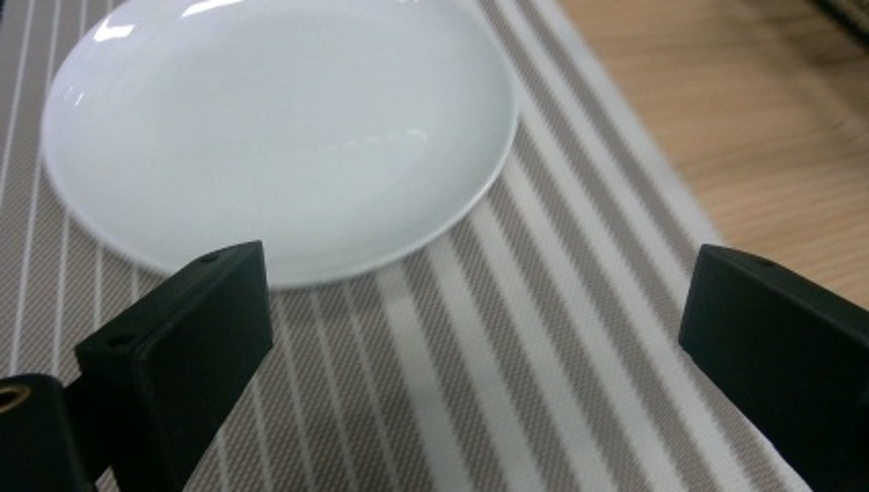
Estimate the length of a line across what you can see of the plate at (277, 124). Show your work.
Real size ≈ 19.1 cm
Edges: (42, 143), (511, 143)
Size in the image = 511 - 42 = 469 px
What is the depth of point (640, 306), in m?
0.178
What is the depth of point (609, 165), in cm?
21.2
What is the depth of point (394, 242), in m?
0.167
